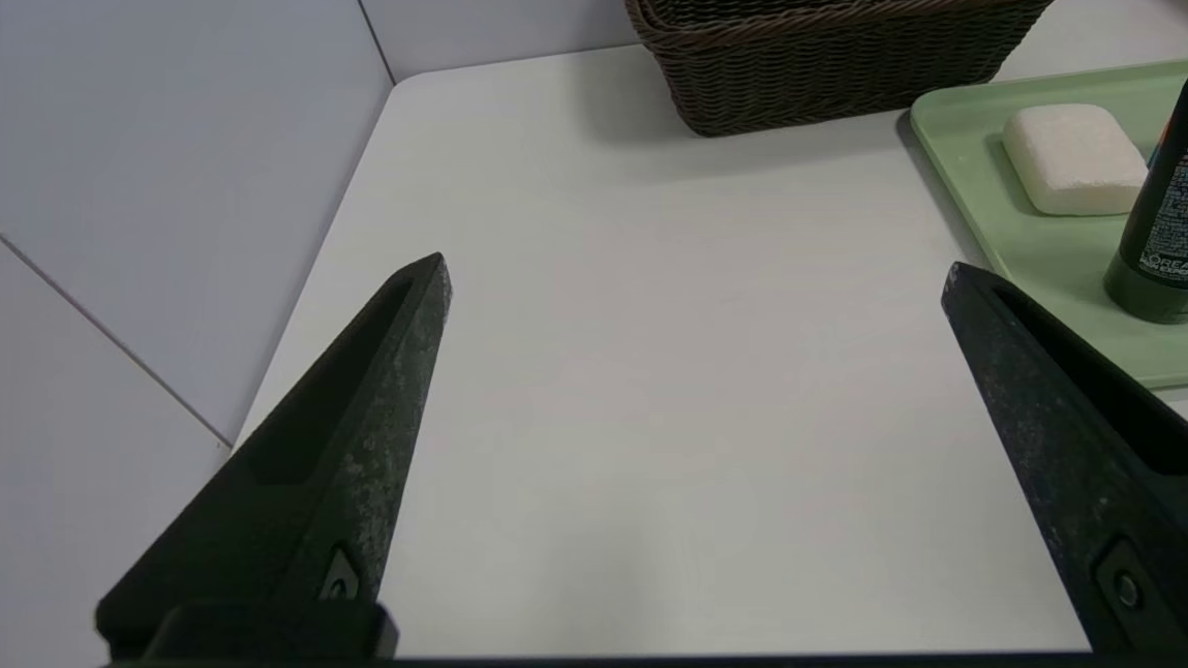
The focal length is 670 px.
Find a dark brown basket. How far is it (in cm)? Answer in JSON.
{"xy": [808, 23], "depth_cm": 40.6}
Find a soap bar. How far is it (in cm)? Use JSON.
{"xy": [1078, 164], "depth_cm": 38.7}
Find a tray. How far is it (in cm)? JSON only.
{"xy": [1046, 250], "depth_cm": 37.9}
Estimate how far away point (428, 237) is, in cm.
46.3
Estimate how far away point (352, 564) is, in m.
0.078
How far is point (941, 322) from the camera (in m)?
0.356
